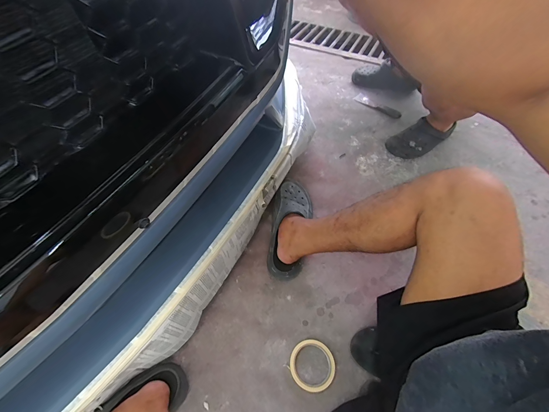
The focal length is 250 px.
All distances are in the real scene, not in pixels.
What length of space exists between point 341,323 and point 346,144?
1.976 feet

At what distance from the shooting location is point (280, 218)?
661 mm

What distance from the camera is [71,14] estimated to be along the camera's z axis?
20.8cm

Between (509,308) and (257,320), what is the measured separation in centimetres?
48.5

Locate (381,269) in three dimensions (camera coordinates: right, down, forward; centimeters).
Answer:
(29.0, 17.0, 68.7)

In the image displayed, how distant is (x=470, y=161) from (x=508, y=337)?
0.85 m

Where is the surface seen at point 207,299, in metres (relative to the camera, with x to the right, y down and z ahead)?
(-0.158, 0.220, 0.599)

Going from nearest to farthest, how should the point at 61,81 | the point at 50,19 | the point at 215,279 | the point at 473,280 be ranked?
the point at 50,19, the point at 61,81, the point at 473,280, the point at 215,279

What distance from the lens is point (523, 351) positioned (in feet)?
0.76

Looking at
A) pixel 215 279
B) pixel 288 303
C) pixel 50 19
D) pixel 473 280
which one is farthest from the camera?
pixel 288 303

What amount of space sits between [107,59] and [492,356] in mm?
483

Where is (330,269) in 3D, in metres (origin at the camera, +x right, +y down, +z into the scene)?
(0.150, 0.170, 0.687)

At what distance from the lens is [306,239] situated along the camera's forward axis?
60.0cm

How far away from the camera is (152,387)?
509 millimetres

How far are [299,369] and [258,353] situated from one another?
9.7cm

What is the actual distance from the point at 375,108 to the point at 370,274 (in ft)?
2.31

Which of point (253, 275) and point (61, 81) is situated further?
point (253, 275)

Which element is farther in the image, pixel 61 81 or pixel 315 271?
pixel 315 271

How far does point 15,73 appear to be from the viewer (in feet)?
0.64

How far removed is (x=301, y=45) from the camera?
1314mm

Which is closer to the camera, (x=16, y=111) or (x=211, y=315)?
(x=16, y=111)

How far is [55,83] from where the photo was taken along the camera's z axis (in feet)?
0.72

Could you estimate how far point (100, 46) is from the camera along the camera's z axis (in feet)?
0.78
